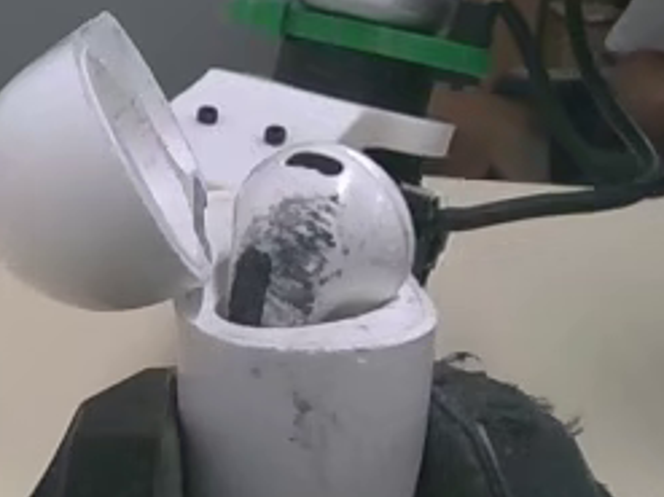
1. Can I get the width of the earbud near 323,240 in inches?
0.5 inches
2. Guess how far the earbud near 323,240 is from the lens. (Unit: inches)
3.1 inches
